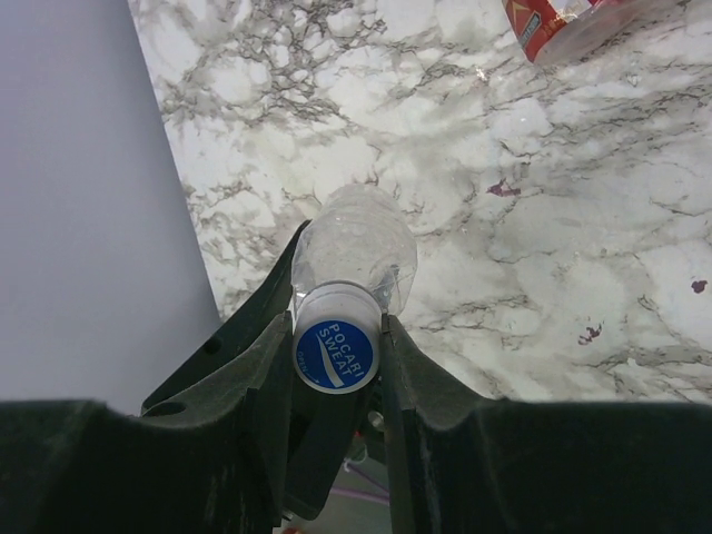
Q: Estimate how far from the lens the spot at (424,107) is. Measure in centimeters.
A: 36.9 centimeters.
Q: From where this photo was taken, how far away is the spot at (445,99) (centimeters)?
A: It's about 35.5 centimeters away.
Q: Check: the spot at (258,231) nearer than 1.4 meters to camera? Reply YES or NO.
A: YES.
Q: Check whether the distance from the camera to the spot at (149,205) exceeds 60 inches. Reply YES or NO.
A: NO.
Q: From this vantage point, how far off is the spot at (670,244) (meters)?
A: Maybe 0.288 meters.
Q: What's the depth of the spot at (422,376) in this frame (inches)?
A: The camera is 3.6 inches from the spot at (422,376).
